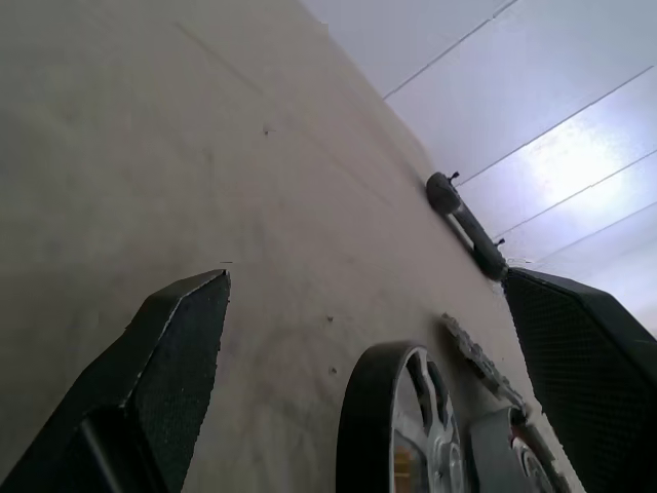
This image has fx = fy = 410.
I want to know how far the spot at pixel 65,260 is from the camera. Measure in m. 0.093 m
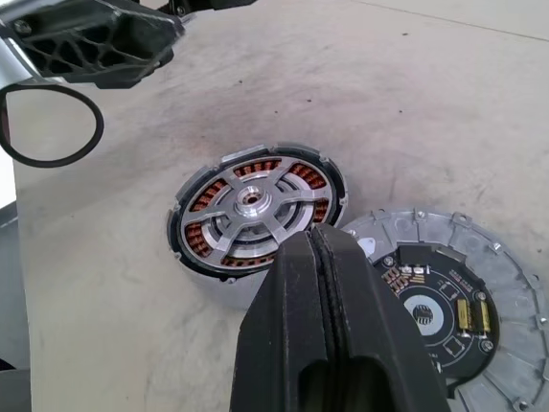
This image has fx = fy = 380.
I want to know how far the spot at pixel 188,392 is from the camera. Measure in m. 0.169 m
